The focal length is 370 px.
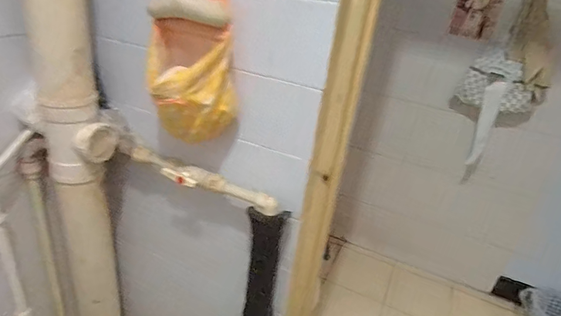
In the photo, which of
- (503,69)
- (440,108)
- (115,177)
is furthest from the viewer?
(440,108)

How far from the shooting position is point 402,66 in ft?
5.801

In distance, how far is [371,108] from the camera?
6.314ft

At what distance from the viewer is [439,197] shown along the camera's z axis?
1868mm

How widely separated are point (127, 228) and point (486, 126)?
145.3 cm

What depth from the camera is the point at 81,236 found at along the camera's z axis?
42.58 inches

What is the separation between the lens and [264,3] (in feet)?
2.254

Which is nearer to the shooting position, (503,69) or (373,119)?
(503,69)

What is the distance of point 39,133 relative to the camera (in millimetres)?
859

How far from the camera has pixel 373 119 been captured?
1.934m

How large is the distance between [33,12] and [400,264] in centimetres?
190.3

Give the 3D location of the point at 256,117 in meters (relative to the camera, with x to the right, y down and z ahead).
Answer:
(-0.055, -0.091, 0.833)

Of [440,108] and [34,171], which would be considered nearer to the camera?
[34,171]

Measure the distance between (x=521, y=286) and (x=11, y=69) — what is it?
2234 millimetres

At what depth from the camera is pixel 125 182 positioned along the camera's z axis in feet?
3.379

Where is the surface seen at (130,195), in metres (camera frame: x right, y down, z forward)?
(-0.426, 0.108, 1.050)

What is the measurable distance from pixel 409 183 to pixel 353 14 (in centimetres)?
139.9

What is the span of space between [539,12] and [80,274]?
181.5 centimetres

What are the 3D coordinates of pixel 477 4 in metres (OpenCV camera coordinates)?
(0.803, -0.624, 1.502)

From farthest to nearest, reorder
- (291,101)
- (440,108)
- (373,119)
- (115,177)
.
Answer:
(373,119) → (440,108) → (115,177) → (291,101)

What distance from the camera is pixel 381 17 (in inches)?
67.88

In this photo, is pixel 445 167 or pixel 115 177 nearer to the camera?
pixel 115 177

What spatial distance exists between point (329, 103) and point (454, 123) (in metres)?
1.218
